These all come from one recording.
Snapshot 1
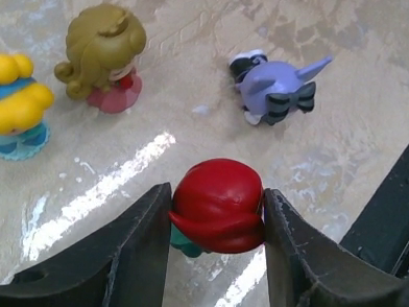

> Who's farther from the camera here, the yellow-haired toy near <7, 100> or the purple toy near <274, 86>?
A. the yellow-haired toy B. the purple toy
B
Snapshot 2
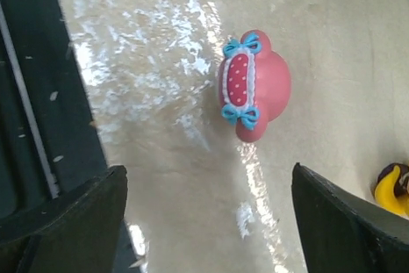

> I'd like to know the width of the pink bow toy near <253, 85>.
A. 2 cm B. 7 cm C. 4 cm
C
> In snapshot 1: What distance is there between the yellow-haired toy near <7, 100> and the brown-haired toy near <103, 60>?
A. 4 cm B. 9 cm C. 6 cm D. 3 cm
A
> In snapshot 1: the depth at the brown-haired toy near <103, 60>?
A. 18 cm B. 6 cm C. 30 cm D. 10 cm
A
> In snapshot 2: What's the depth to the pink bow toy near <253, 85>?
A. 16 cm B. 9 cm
A
